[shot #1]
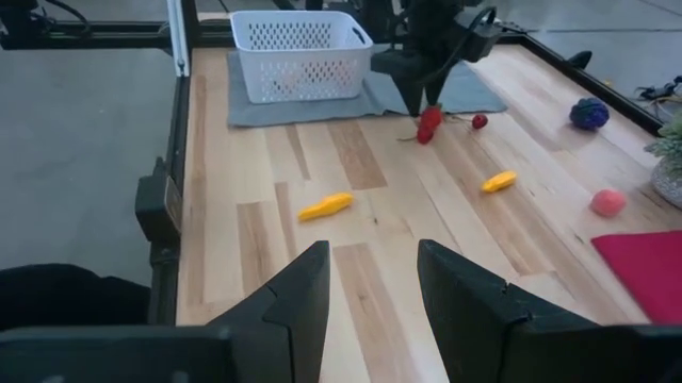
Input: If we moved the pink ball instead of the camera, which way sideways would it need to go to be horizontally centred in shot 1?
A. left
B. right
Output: A. left
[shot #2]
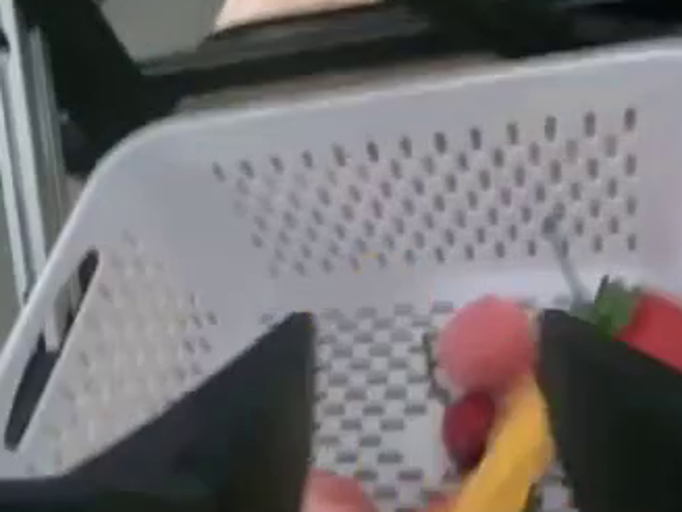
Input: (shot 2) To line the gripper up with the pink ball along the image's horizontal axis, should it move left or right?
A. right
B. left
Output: A. right
